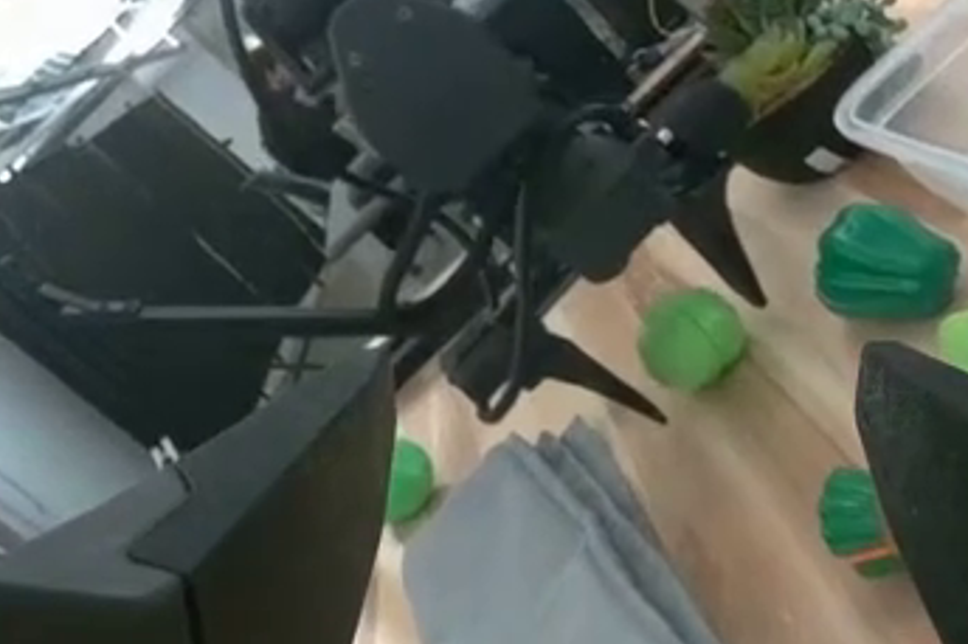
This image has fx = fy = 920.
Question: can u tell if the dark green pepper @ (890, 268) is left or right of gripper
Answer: right

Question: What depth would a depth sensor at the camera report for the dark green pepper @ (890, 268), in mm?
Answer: 354

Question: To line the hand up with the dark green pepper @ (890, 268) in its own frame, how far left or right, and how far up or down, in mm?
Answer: right by 124; down by 86

